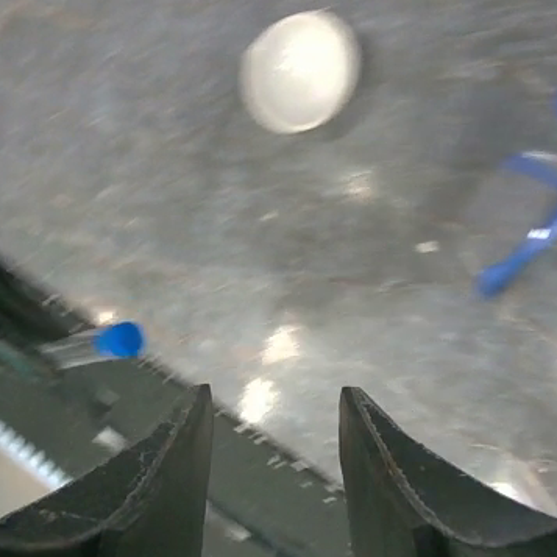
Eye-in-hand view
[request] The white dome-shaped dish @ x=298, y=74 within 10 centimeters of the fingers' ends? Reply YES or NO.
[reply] NO
